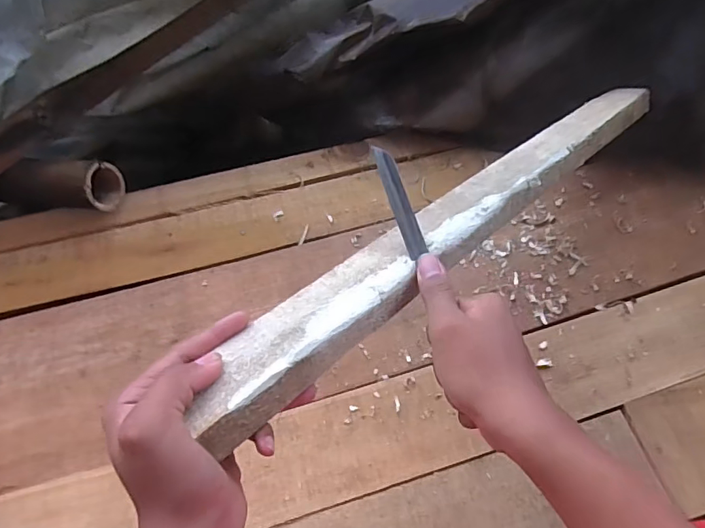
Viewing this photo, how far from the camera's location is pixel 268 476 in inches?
20.64

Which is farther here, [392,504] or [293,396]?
[392,504]

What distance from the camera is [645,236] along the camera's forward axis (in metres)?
0.66

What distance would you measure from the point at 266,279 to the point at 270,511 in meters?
0.26

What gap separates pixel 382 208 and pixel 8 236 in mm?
508

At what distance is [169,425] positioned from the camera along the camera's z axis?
0.25 m

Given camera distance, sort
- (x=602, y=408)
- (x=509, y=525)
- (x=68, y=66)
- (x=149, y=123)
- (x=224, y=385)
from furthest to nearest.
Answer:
1. (x=149, y=123)
2. (x=68, y=66)
3. (x=602, y=408)
4. (x=509, y=525)
5. (x=224, y=385)

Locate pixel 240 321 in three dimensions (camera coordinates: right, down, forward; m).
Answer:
(-0.072, 0.037, 0.328)

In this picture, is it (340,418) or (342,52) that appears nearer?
(340,418)

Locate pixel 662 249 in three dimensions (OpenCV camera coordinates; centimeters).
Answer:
(40.0, -1.8, 65.6)

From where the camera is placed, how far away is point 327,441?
1.773ft

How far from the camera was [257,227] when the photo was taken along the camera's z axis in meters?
0.70

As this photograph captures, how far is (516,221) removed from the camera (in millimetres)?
682

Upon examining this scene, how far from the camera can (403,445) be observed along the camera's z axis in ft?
1.78

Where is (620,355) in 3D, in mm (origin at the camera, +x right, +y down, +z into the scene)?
(309, 106, 588)

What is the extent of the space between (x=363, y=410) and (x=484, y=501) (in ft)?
0.50

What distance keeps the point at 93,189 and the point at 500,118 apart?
1.851 feet

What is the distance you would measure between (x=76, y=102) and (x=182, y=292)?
330 mm

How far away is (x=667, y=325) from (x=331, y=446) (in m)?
0.42

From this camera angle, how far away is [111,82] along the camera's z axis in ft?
2.44

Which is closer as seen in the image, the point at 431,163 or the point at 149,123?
the point at 431,163

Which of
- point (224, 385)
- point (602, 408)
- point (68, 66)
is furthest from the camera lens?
point (68, 66)

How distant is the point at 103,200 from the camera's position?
697mm
